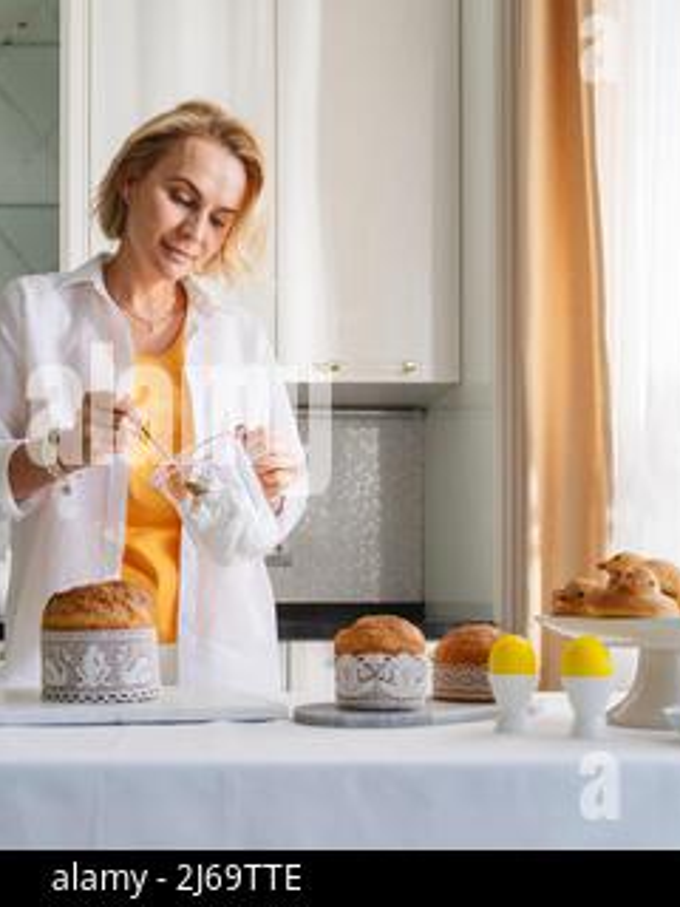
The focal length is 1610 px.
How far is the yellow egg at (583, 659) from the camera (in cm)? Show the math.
Edge pixels: (559, 657), (612, 657)
Actual span ≈ 5.1 cm
Span in pixels = 612 - 559 = 53 px
Distance from the camera = focal length * actual span / span in pixels = 1610 * 5.1 / 53 = 154.9 cm
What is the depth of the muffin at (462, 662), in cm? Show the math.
Edge pixels: (468, 622), (468, 703)
Actual span ≈ 8.6 cm
Span in pixels = 703 - 622 = 81 px
Distance from the camera = focal length * actual span / span in pixels = 1610 * 8.6 / 81 = 170.9 cm
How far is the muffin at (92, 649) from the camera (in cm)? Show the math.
Edge pixels: (100, 581), (100, 704)
Actual span ≈ 12.4 cm
Span in pixels = 704 - 581 = 123 px
Distance from the camera = focal length * actual span / span in pixels = 1610 * 12.4 / 123 = 162.3 cm
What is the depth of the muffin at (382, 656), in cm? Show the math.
Edge pixels: (333, 663), (430, 663)
Actual span ≈ 9.8 cm
Span in pixels = 430 - 333 = 97 px
Distance from the camera = focal length * actual span / span in pixels = 1610 * 9.8 / 97 = 162.7 cm
